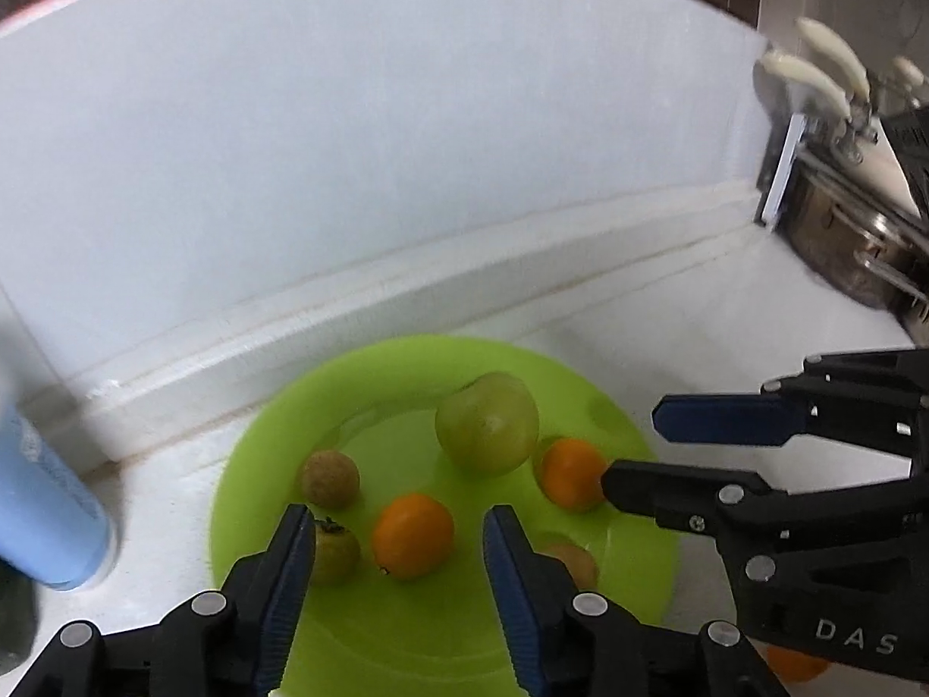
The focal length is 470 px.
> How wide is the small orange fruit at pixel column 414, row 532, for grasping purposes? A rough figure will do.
4 cm
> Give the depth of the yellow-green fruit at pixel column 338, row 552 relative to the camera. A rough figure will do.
18 cm
